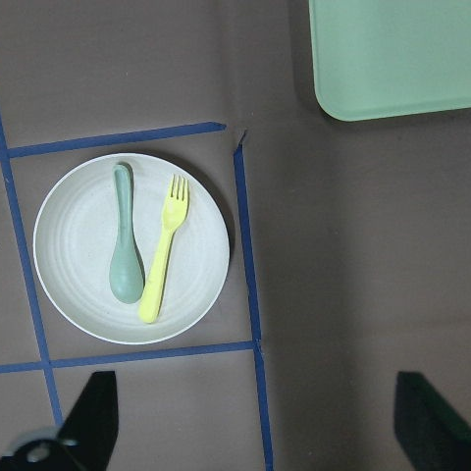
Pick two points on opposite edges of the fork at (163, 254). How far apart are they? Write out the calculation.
True span ≈ 16.2 cm
Opposite edges: (148, 321), (182, 176)
Span in the image = √((182 - 148)² + (321 - 176)²) = 149 px
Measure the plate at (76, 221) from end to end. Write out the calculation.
True span ≈ 20.3 cm
Opposite edges: (33, 248), (229, 248)
Span in the image = 229 - 33 = 196 px
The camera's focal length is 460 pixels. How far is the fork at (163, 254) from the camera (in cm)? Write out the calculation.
Depth = focal length × true span / span in the image = 460 × 16.2 / 149 = 50.0 cm
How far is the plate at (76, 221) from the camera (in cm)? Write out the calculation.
Depth = focal length × true span / span in the image = 460 × 20.3 / 196 = 47.6 cm
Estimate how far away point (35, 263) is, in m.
0.471
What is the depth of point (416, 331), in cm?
50.4
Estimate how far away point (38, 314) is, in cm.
51.6
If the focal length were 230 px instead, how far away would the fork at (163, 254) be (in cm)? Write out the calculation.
Depth = focal length × true span / span in the image = 230 × 16.2 / 149 = 25.0 cm
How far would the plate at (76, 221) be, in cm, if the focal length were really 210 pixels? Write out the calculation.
Depth = focal length × true span / span in the image = 210 × 20.3 / 196 = 21.8 cm
